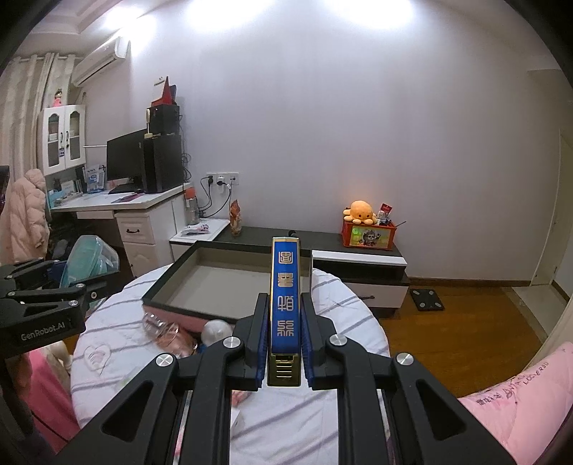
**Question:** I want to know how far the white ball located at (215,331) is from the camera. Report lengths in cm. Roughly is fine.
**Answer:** 26 cm from the camera.

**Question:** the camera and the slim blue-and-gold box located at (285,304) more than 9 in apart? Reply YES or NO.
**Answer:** NO.

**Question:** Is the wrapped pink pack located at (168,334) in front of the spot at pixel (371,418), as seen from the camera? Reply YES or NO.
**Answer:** NO.

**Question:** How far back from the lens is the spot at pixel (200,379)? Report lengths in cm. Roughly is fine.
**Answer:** Maybe 6 cm.

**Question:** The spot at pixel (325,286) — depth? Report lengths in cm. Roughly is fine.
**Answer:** Looks like 45 cm.

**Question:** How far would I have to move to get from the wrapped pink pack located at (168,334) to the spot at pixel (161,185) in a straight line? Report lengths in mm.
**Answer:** It comes to 1201 mm.

